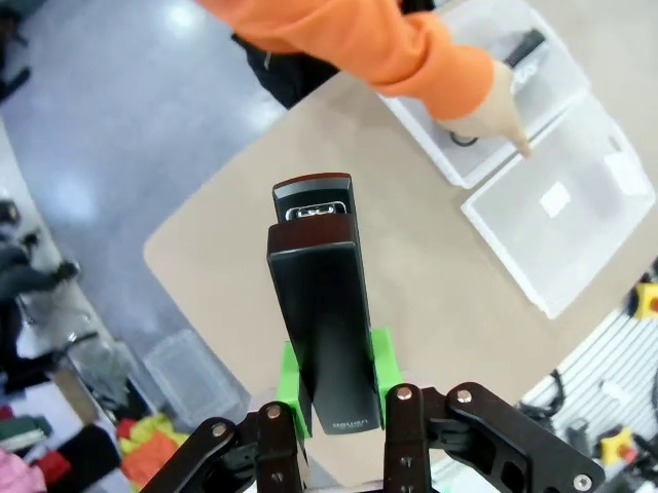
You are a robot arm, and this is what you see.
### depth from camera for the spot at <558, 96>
About 493 mm.

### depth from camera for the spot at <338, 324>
About 115 mm.

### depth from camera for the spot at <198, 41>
About 1381 mm.

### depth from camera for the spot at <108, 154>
About 1441 mm.

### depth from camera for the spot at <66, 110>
About 1438 mm.

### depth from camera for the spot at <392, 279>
About 537 mm.

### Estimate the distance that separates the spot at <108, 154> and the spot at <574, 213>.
They're about 1716 mm apart.

